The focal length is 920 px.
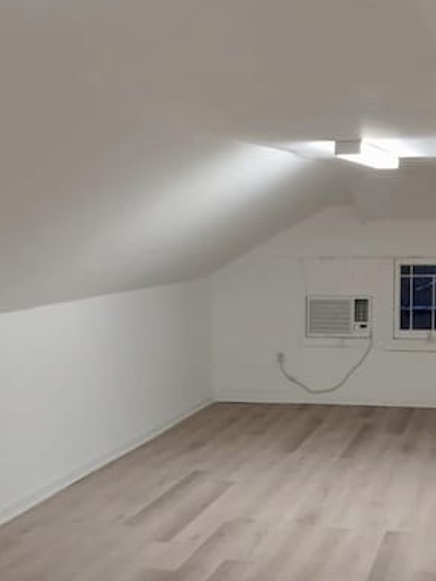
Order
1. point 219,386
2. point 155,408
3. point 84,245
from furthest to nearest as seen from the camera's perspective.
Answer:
point 219,386 > point 155,408 > point 84,245

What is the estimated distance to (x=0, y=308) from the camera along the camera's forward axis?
5.03 meters

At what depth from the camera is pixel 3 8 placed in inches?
83.2

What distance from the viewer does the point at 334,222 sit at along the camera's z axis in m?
8.52

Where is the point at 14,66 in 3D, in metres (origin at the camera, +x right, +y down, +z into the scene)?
(-0.52, -0.57, 2.45)

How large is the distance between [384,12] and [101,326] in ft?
14.6

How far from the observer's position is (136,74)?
2.84 m

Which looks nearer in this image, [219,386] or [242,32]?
[242,32]

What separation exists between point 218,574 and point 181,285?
4050 millimetres

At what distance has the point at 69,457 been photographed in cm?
604

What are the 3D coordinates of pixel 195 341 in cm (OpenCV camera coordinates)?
(-20, 47, 848)

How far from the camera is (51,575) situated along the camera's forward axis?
4.39m

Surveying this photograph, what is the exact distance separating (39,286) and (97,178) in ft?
4.69

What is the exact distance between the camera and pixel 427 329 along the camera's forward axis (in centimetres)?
833

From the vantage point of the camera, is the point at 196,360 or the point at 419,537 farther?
the point at 196,360

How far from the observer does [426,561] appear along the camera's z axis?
4454 millimetres

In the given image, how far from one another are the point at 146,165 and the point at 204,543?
205 cm

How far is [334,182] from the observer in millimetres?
7057

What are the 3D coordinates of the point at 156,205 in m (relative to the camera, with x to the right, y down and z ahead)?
(-0.31, -0.43, 4.82)

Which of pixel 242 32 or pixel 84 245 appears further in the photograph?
pixel 84 245

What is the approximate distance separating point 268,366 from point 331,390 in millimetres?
653

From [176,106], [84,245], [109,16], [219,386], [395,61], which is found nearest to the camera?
[109,16]

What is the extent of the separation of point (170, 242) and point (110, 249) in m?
0.89
